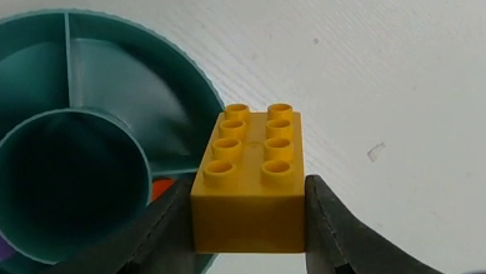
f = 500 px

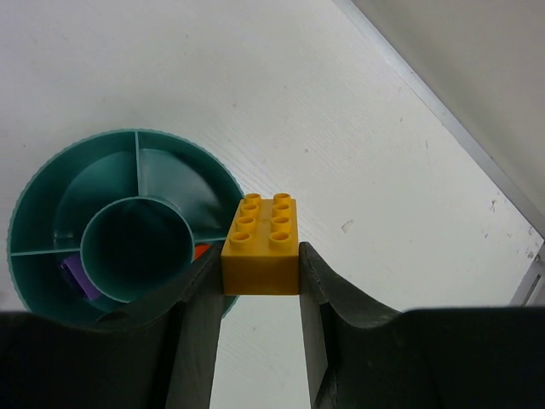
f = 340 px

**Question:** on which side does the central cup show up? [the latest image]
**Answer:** Left.

